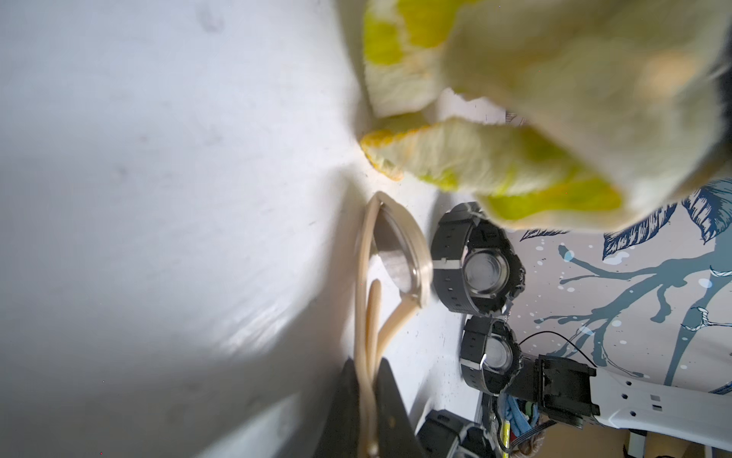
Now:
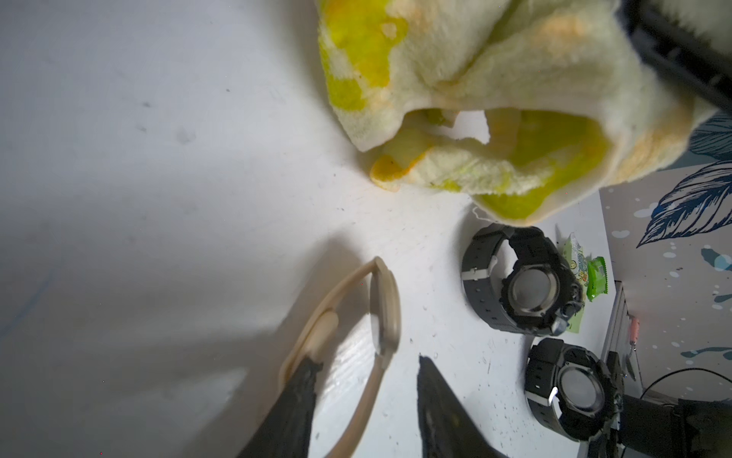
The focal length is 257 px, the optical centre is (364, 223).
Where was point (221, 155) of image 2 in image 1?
[255, 71]
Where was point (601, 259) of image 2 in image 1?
hidden
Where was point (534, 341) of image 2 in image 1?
[468, 316]
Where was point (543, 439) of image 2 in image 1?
[464, 396]
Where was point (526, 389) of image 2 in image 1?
[461, 357]
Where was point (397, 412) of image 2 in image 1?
hidden
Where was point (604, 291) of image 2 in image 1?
hidden
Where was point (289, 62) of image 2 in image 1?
out of view
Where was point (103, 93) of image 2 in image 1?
out of view
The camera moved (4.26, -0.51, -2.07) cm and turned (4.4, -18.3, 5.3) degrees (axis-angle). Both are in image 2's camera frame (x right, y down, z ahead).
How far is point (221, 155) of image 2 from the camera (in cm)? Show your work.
In image 1: (255, 71)
Lens distortion: small, but non-square pixels can throw off triangulation
Depth: about 9.1 cm
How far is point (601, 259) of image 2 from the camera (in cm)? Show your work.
In image 1: hidden, so can't triangulate
Depth: about 40.5 cm
